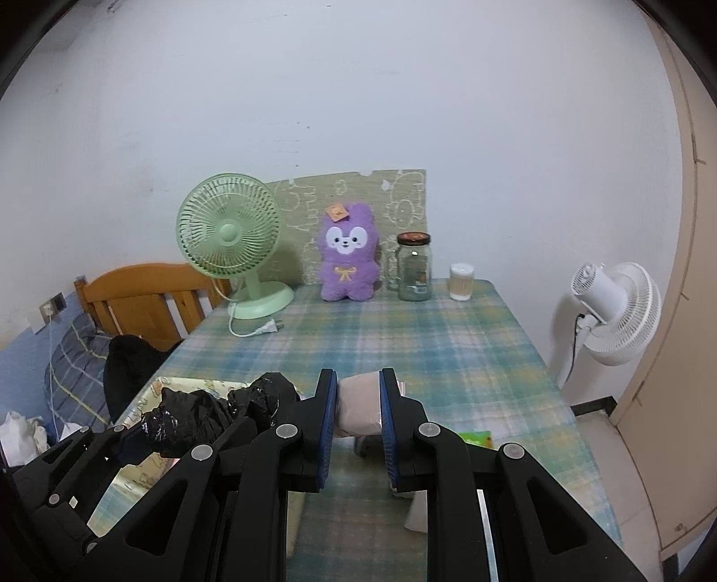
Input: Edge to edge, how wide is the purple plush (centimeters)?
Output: Maybe 12.0 cm.
